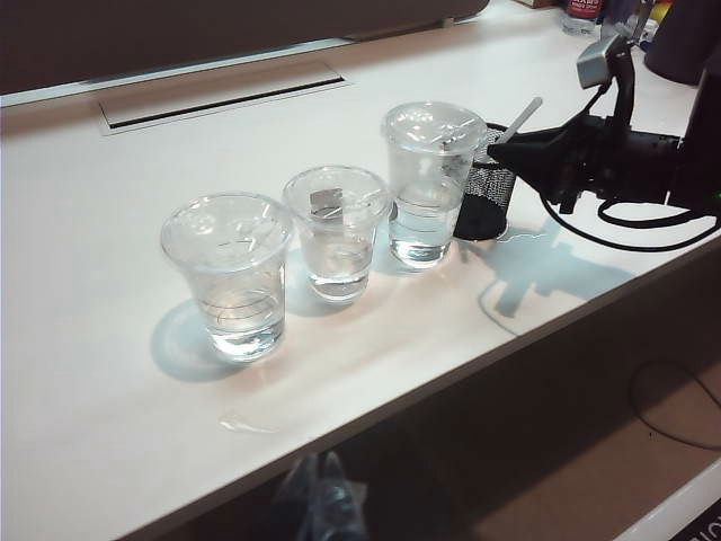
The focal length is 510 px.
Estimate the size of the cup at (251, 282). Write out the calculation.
True size ≈ 13.3 cm
Edge pixels: (207, 196), (280, 337)
Apparent size = sqrt((280 - 207)^2 + (337 - 196)^2) = 159 px
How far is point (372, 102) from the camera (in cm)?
81.0
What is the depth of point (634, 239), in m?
0.587
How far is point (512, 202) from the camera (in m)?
0.629
